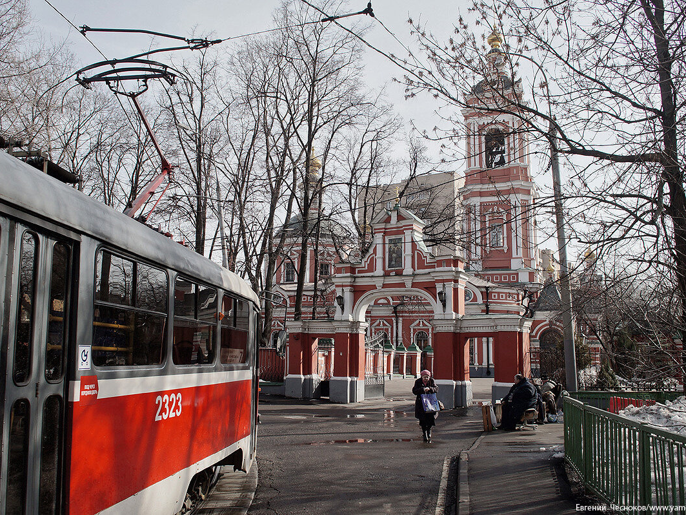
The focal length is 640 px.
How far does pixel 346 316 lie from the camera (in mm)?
26297

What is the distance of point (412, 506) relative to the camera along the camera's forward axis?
8.24 m

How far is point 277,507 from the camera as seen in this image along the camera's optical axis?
8.14 m

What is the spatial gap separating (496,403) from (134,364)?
46.8ft

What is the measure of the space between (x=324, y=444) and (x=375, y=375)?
50.4 ft

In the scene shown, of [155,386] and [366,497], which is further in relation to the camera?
[366,497]

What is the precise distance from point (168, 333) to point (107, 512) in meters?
1.70

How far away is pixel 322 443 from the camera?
13.8m

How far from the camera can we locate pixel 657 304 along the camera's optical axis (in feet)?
24.8

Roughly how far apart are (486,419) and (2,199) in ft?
47.4

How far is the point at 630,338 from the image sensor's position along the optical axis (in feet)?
26.4

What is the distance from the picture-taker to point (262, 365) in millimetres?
29932

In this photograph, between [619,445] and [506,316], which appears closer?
[619,445]

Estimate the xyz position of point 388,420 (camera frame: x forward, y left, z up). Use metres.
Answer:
(19.28, -1.37, -4.92)

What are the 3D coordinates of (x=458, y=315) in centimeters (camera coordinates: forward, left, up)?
(2469, -448, -223)

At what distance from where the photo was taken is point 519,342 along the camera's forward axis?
23.4 meters

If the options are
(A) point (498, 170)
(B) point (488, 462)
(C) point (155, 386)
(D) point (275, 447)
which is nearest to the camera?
(C) point (155, 386)

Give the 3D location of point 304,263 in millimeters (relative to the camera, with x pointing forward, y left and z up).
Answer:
(28388, 1697, -288)

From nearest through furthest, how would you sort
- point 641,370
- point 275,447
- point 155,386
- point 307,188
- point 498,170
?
point 155,386
point 641,370
point 275,447
point 307,188
point 498,170

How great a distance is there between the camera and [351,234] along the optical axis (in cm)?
3341

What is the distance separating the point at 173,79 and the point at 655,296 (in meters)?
7.87

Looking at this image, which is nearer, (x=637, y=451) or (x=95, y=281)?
(x=95, y=281)

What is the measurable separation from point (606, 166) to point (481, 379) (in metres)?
38.8
